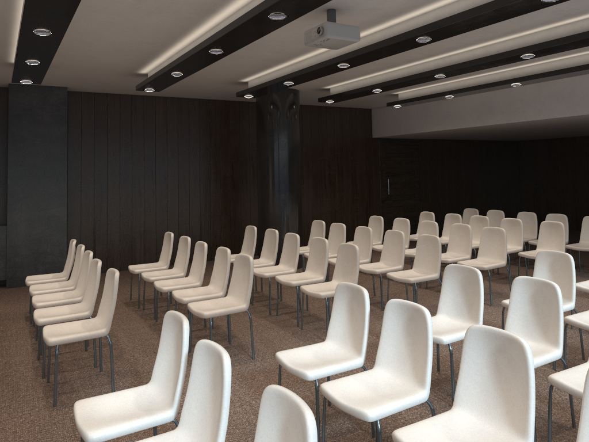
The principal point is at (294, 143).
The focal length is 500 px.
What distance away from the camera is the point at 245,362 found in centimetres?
448

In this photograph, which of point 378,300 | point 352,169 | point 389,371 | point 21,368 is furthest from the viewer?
point 352,169

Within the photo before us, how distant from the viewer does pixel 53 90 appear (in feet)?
26.8

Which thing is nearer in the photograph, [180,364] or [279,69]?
[180,364]

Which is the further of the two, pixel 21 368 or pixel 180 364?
pixel 21 368

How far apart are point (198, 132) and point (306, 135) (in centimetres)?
248

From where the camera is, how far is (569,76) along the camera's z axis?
7.01 meters

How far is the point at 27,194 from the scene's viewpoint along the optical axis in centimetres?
790

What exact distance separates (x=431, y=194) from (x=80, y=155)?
331 inches

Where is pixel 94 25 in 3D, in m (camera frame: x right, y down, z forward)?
(-1.97, -1.15, 4.95)

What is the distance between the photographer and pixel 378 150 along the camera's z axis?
12.1 m

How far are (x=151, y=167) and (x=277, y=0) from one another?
634cm

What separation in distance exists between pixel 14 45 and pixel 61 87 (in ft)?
8.86

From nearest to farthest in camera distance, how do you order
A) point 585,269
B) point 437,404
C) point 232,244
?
1. point 437,404
2. point 585,269
3. point 232,244

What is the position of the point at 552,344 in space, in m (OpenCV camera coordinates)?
(1.72, 1.34, 3.35)

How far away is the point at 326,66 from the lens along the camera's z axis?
5979 mm

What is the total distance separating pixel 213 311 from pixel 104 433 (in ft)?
6.72

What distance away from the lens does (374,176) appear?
39.2 feet

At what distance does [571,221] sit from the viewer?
13.4 m

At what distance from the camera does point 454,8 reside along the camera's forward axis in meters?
4.46

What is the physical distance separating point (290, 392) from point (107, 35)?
4516 millimetres

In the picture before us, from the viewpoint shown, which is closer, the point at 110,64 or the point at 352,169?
the point at 110,64

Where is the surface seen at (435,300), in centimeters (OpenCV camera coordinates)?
(181, 202, 648)
